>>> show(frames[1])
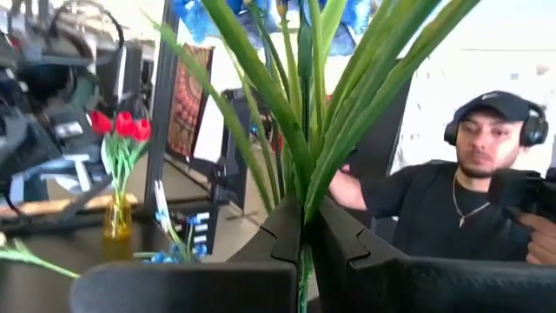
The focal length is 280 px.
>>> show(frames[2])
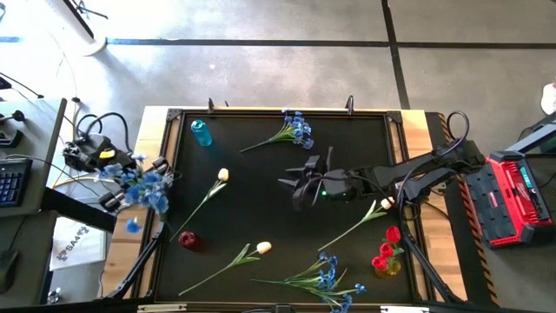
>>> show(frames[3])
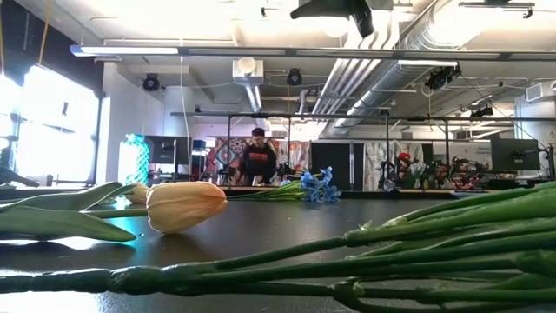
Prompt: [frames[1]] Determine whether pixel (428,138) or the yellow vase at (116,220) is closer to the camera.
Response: yellow vase at (116,220)

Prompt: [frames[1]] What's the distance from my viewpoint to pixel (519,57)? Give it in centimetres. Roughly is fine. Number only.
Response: 189

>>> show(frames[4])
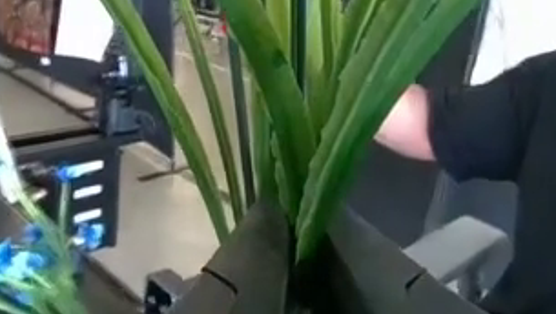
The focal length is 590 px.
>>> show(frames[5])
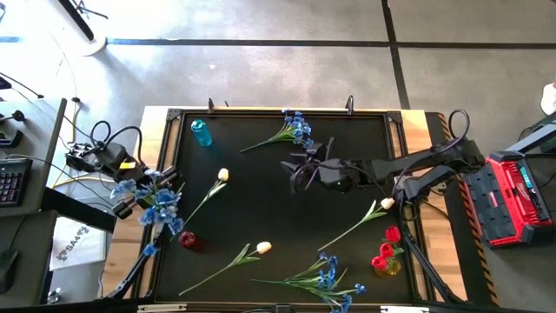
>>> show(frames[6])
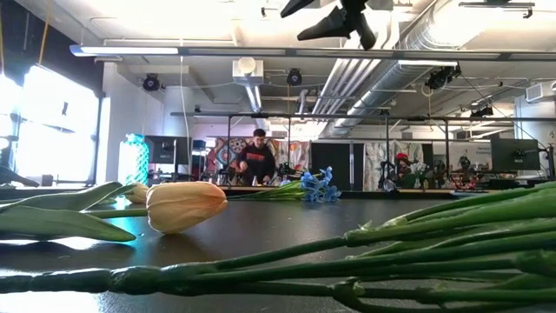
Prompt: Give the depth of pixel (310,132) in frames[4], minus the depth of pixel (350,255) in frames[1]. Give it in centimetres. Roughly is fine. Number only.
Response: 4

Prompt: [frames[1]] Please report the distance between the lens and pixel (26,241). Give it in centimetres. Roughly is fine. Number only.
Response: 62

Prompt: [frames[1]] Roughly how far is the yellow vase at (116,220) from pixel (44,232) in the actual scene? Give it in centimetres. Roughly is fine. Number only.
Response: 16

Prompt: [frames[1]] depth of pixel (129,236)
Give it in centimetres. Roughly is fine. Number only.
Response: 72

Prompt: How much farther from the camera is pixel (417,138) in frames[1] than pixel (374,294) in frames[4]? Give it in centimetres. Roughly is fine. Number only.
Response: 196

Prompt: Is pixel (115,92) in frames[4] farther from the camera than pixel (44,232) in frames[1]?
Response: Yes

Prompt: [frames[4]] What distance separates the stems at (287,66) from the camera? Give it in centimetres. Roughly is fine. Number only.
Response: 10

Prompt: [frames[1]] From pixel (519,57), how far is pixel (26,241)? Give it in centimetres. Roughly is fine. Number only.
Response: 268

